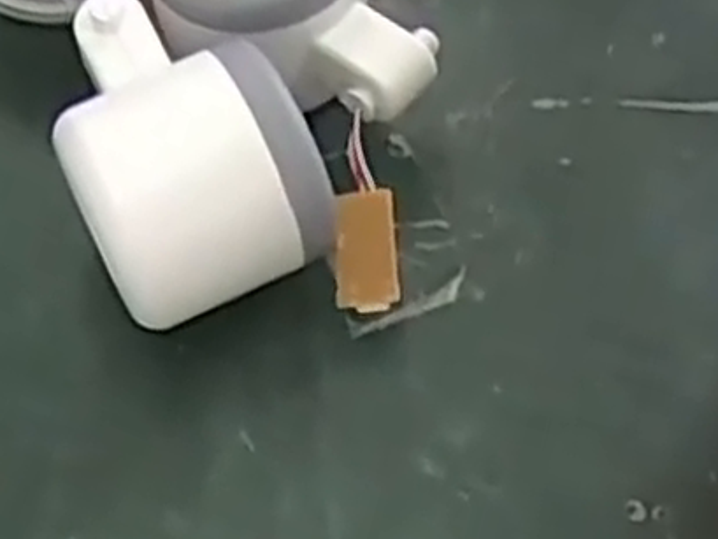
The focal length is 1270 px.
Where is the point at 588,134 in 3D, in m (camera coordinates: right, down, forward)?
(0.064, -0.038, 0.356)

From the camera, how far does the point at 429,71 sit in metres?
0.334

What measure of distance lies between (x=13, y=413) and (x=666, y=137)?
0.190 m

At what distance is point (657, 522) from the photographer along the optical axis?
30.2 centimetres

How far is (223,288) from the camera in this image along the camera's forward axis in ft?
1.007

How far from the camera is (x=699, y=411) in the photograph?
1.029ft

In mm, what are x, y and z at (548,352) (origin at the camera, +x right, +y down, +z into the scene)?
(48, 21, 324)

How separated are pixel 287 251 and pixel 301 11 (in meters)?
0.065

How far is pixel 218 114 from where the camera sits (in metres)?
0.293

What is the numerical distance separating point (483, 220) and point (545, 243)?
1.7 cm

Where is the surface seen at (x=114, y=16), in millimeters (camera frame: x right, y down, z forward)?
(-62, -64, 318)

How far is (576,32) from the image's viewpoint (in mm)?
371

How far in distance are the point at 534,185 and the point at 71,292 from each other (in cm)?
12.8

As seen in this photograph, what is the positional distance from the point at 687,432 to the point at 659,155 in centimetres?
8.1

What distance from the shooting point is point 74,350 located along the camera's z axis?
0.326 meters

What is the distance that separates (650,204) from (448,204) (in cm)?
5.4

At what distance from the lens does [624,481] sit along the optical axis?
30.6 cm

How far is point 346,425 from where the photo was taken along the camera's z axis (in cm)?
31.6
